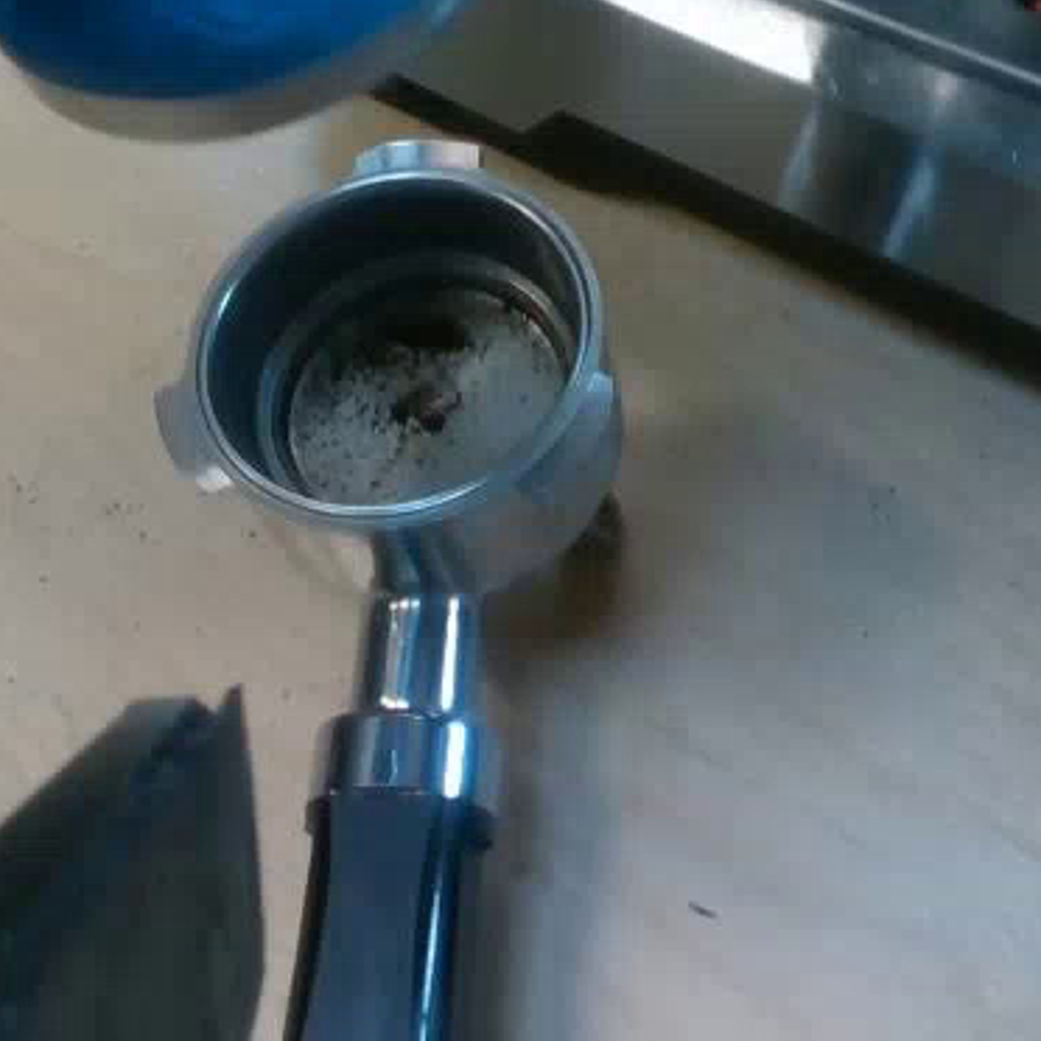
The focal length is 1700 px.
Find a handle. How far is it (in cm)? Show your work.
Position in the image: (395, 852)
Opposite edges: (306, 910), (467, 928)
Apparent size = sqrt((467 - 306)^2 + (928 - 910)^2) = 162 px
Actual size: about 2.1 cm
Distance = focal length * actual size / apparent size = 1700 * 2.1 / 162 = 22.0 cm
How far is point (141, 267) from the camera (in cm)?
34.4
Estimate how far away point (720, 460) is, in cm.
29.8
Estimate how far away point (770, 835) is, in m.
0.256
